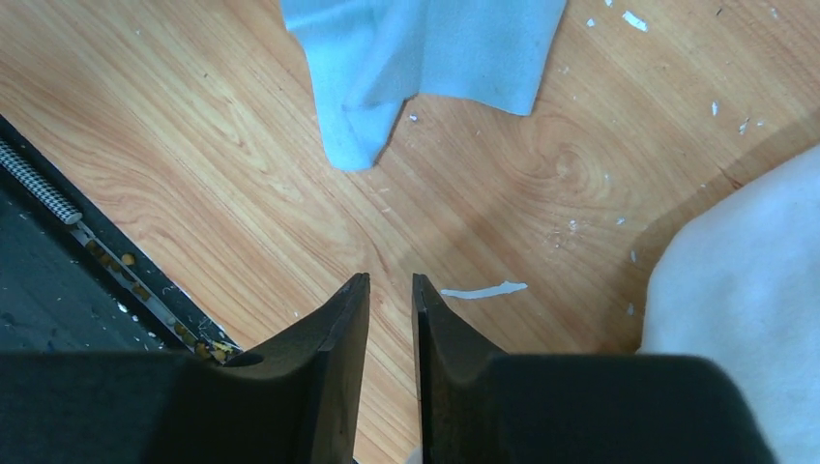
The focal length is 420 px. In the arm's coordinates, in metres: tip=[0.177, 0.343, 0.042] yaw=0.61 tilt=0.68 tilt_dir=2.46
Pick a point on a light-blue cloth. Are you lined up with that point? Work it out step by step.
Light-blue cloth: pixel (391, 48)
Going straight down, the gripper lands at: (405, 264)
Gap right in the picture: about -0.003 m
Gap up in the picture: about 0.083 m
Picture right, in the arm's axes = (cos(yaw), sin(yaw)) = (cos(0.61), sin(0.61)) = (0.820, 0.573)
Picture up, in the arm's axes = (-sin(yaw), cos(yaw)) = (-0.573, 0.820)
Move = gap right * picture right + gap up * picture up = -0.003 * (0.820, 0.573) + 0.083 * (-0.573, 0.820) = (-0.050, 0.066) m
Goal = tip + move = (0.177, 0.343) + (-0.050, 0.066) = (0.127, 0.409) m
Distance to move = sqrt((-0.050)^2 + 0.066^2) = 0.083 m
Lined up (within 0.02 m)? 0.083 >= 0.02, so no
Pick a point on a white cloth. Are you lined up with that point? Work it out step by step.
White cloth: pixel (733, 297)
Going straight down, the gripper lands at: (405, 264)
Gap right in the picture: about 0.104 m
Gap up in the picture: about 0.007 m (measured parallel to the ground, though from here the point appears below the landing spot)
Picture right, in the arm's axes = (cos(yaw), sin(yaw)) = (cos(0.61), sin(0.61)) = (0.820, 0.573)
Picture up, in the arm's axes = (-sin(yaw), cos(yaw)) = (-0.573, 0.820)
Move = gap right * picture right + gap up * picture up = 0.104 * (0.820, 0.573) + 0.007 * (-0.573, 0.820) = (0.081, 0.065) m
Goal = tip + move = (0.177, 0.343) + (0.081, 0.065) = (0.258, 0.408) m
Distance to move = sqrt(0.081^2 + 0.065^2) = 0.104 m
Lined up (within 0.02 m)? 0.104 >= 0.02, so no
